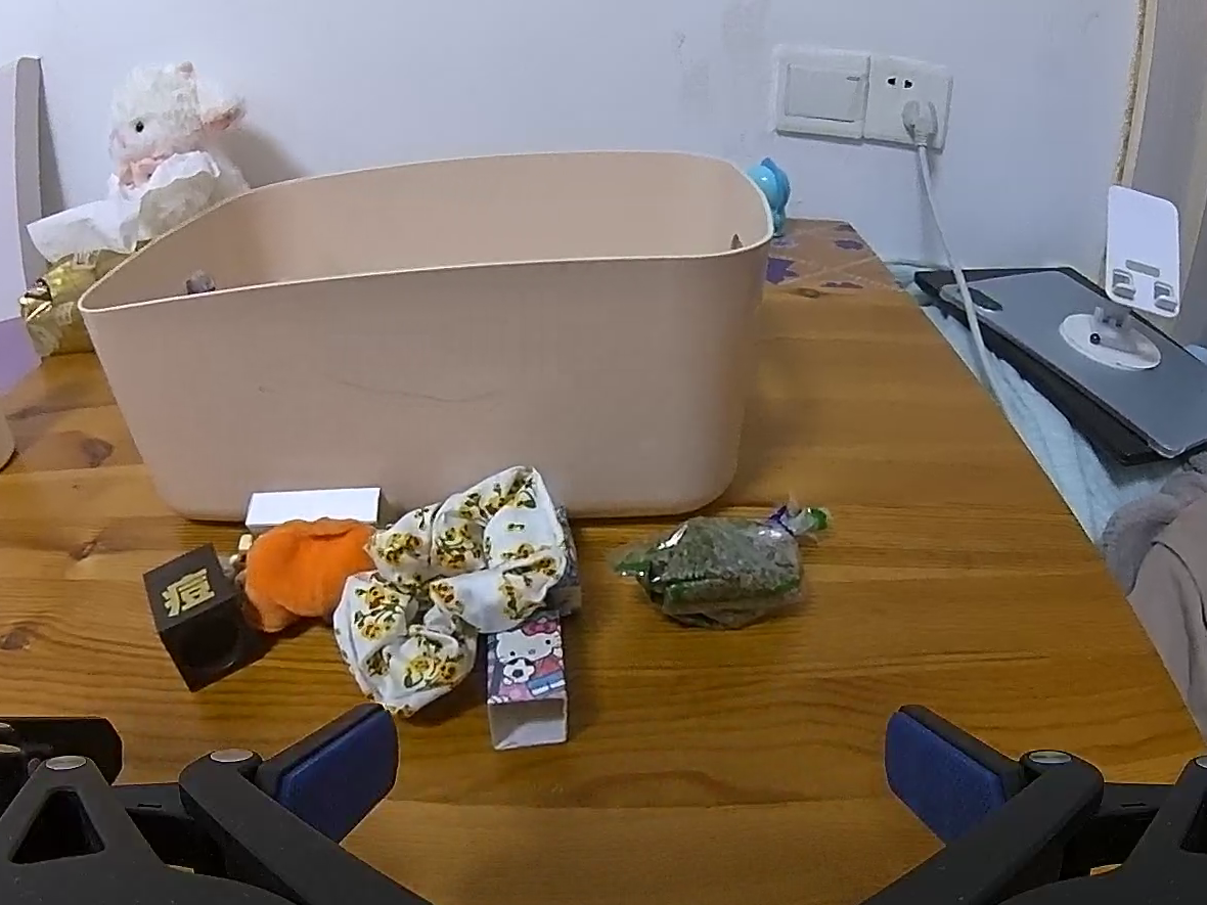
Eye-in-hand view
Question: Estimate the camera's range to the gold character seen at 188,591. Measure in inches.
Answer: ~9.2 inches.

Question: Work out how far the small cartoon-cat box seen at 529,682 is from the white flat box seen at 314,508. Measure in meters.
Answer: ~0.123 meters.

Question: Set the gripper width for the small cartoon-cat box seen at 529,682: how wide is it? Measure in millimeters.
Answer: ~24 millimeters.

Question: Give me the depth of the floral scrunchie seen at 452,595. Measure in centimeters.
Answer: ~22.7 centimeters.

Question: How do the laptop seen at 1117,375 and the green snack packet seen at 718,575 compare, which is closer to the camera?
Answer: The green snack packet.

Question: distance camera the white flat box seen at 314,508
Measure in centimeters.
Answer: ~27.5 centimeters.

